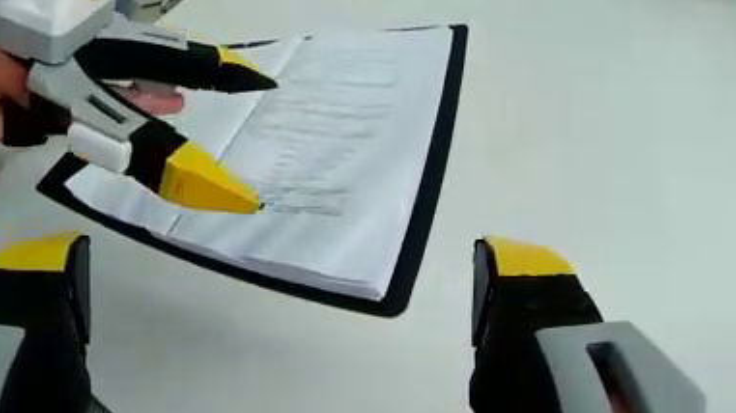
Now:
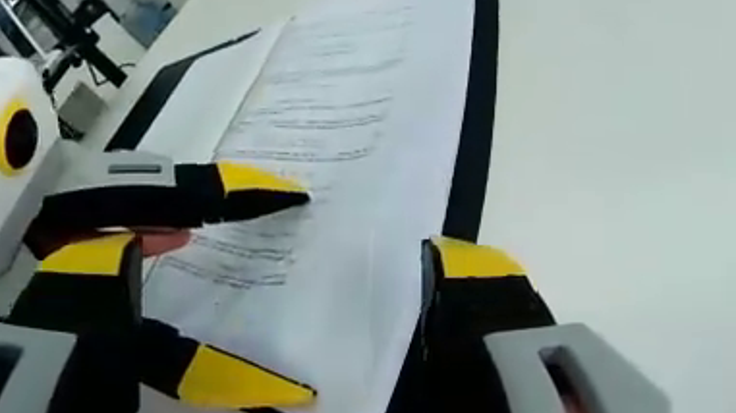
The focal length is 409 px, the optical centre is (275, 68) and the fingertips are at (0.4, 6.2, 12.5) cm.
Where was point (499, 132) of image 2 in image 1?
[449, 174]
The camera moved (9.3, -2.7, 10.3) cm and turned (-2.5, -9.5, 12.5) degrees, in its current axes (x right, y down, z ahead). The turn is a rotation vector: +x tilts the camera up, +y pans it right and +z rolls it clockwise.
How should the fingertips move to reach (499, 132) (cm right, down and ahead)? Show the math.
Match in image 1: (449, 174)
Lens distortion: noticeable, but triangulation still works here
Corrected for the turn = (449, 174) rotated by (2.5, 9.5, -12.5) degrees = (553, 113)
Shift in x = 553 − 499 = 54 px
Pixels from centre = 553 − 275 = 278 px
Depth = (focal length × move right − pixels from centre × move ahead) / shift = (409 × 9.3 − 278 × 10.3) / 54 = (3803.7 − 2863.4) / 54 = 940.3 / 54 = 17.4 cm
Right of the camera ≈ 10.8 cm
Down from the camera ≈ 3.0 cm
Offset = (right, down, depth) − fingertips = (10.8, 3.0, 17.4) − (0.4, 6.2, 12.5) = (10.4, -3.2, 4.9) cm
Between the fingers? no
